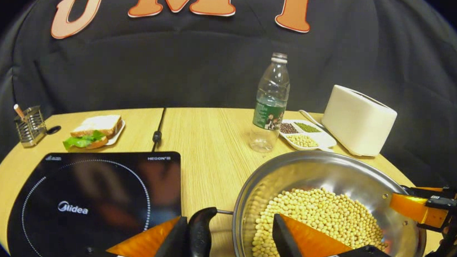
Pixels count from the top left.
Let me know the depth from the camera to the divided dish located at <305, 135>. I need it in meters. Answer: 0.409 m.
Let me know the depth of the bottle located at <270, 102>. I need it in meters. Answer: 0.299 m.
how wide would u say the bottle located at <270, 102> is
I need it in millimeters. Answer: 55 mm.
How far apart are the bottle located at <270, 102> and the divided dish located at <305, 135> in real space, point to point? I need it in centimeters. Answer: 17.2 cm.
